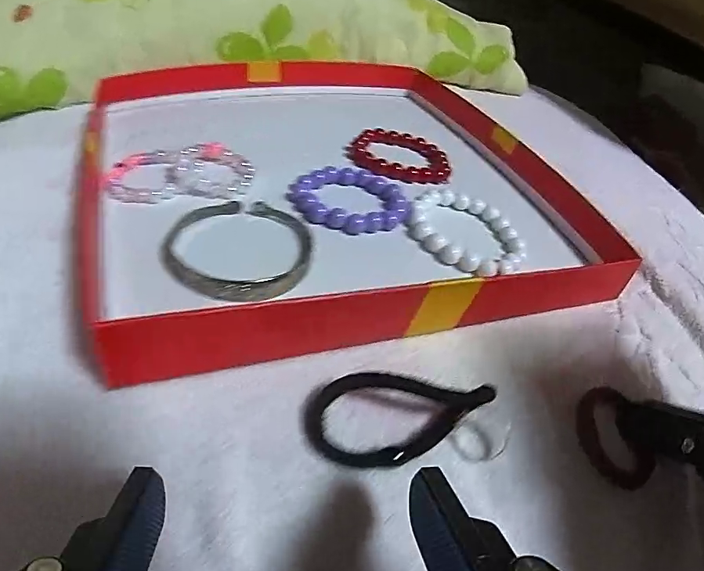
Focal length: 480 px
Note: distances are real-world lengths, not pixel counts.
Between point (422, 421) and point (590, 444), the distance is 0.073 m.
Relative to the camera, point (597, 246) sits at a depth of 0.259 m.
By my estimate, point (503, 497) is 0.144 m from the camera.
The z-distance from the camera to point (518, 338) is 0.203 m.
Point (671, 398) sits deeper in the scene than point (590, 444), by 0.030 m.
